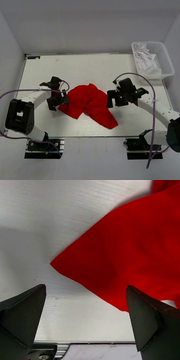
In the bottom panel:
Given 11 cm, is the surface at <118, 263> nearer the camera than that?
No

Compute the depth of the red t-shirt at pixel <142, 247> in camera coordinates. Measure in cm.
About 14.7 cm

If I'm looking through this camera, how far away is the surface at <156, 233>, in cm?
About 13.7 cm

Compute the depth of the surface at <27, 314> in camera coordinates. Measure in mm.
About 109 mm

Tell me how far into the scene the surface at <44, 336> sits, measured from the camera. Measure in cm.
About 26.2 cm

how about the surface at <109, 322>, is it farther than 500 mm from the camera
No

